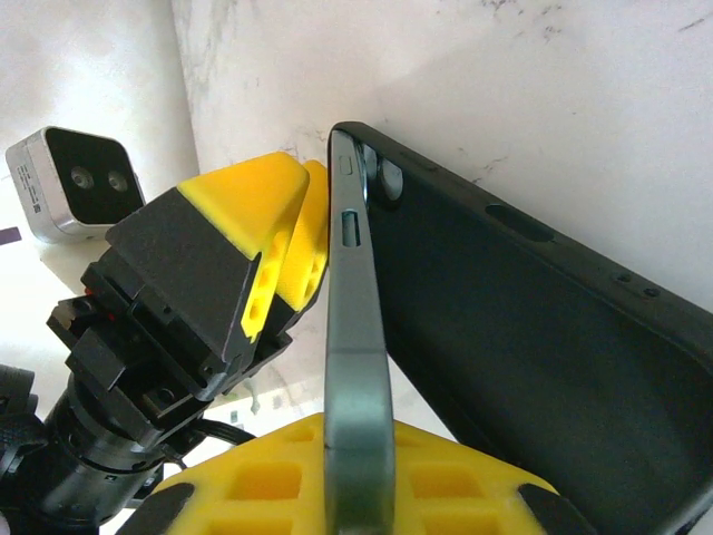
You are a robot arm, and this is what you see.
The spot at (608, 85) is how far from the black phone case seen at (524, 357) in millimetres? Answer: 60 mm
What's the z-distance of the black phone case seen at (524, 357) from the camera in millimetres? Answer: 101 mm
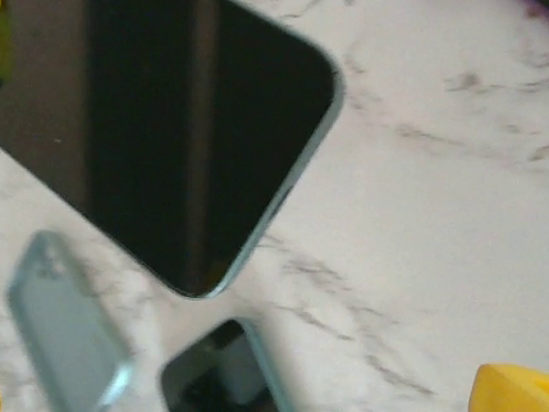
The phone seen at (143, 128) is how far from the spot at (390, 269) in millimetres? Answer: 140 mm
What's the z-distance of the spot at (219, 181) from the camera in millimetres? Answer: 121 mm
